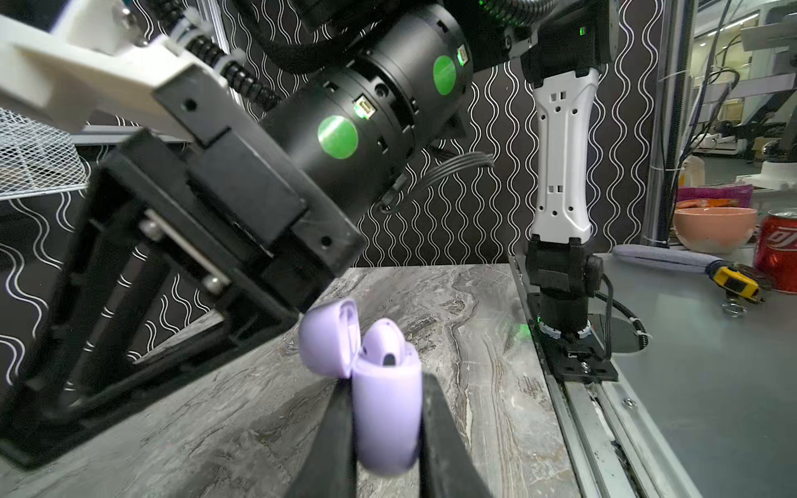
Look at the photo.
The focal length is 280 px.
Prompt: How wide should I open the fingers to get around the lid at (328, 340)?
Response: For the lid at (328, 340), the width is 1.9 cm.

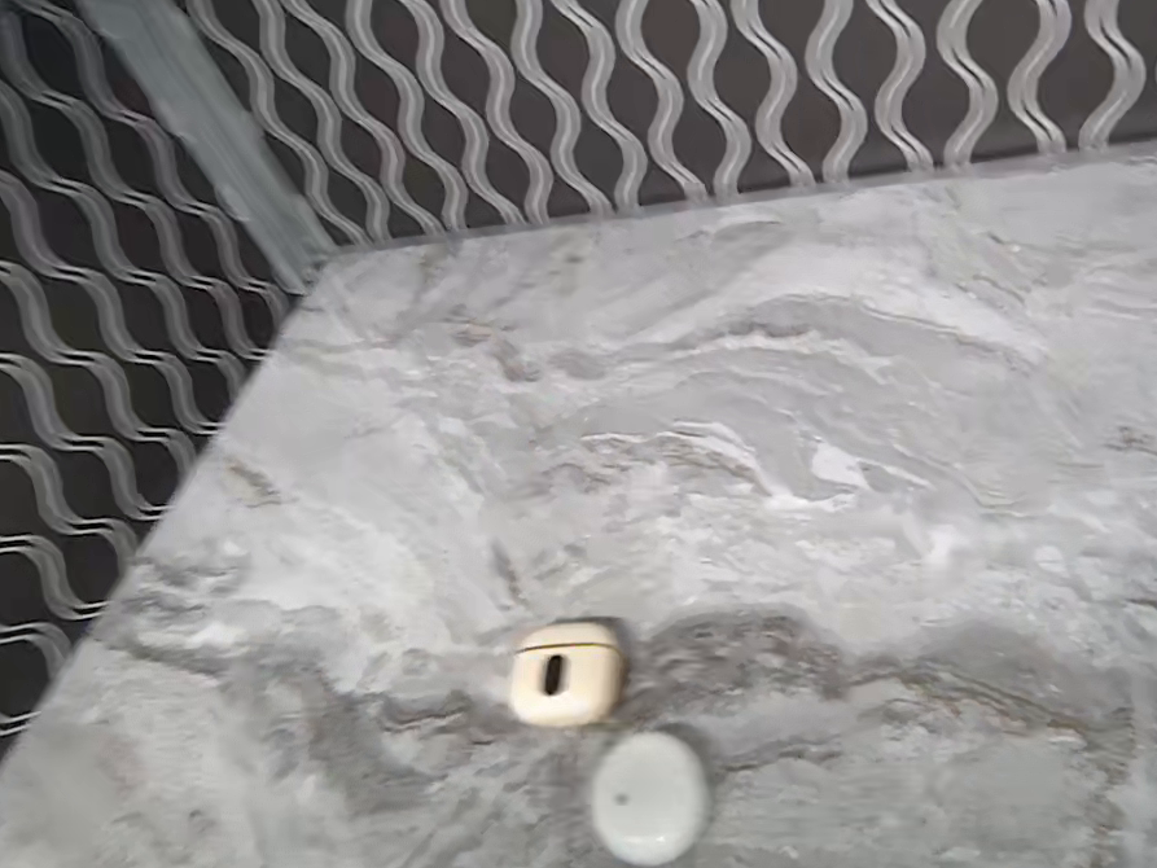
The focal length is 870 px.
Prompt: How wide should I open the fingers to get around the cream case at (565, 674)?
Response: For the cream case at (565, 674), the width is 5.5 cm.

